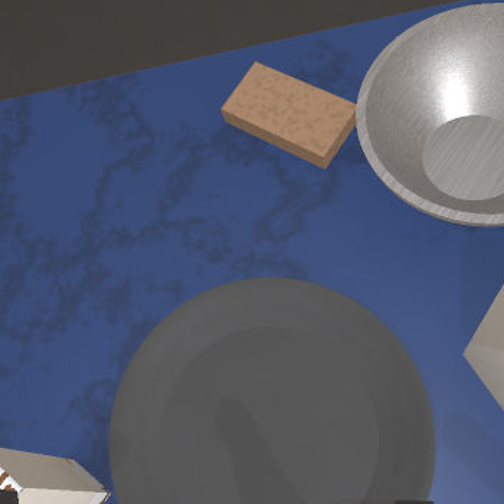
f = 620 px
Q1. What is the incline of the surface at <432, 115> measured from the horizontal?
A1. Approximately 48°.

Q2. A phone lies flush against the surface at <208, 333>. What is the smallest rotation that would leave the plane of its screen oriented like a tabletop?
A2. Approximately 21°.

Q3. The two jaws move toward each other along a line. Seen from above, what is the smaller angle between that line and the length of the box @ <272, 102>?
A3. Approximately 34°.

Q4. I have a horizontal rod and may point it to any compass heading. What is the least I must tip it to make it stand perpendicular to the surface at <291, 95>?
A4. Approximately 90°.

